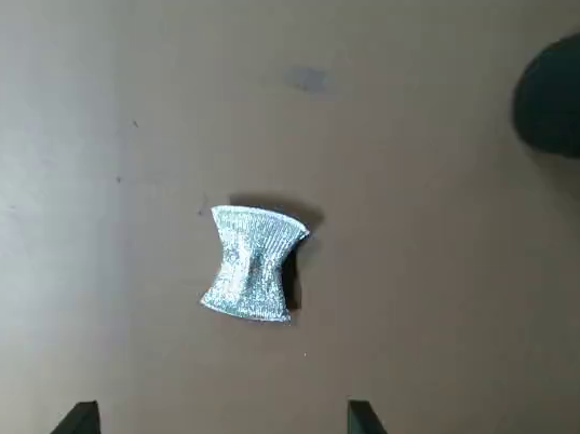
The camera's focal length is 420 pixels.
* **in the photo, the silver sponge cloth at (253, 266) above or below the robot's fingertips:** above
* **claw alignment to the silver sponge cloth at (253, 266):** 1.1 centimeters right, 1.7 centimeters up
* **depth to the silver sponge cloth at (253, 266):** 41.5 centimeters
